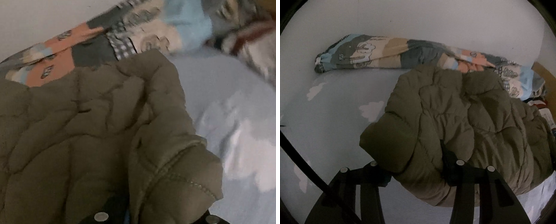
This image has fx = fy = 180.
Q1. What's the z-distance of the spot at pixel (x=239, y=145) from the camera, in m?
A1. 0.249 metres.

Q2. What's the z-distance of the spot at pixel (x=68, y=26) from the camera, in m?
A2. 0.841 metres.

Q3. What's the z-distance of the spot at pixel (x=254, y=117) from the camera, in m?
A3. 0.296 metres.

Q4. What's the z-distance of the spot at pixel (x=28, y=26) from the camera, in m?
A4. 0.769 metres.

Q5. What's the z-distance of the spot at pixel (x=87, y=119) from the camera, in m?
A5. 0.185 metres.

Q6. What's the z-distance of the spot at pixel (x=72, y=60) from the camera, in m?
A6. 0.483 metres.

Q7. Need depth of the spot at pixel (x=237, y=159) from the camera. (in m)
A7. 0.231 metres.

Q8. Straight-line distance, the spot at pixel (x=72, y=60) to the spot at pixel (x=87, y=119), in m?
A8. 0.362 metres.

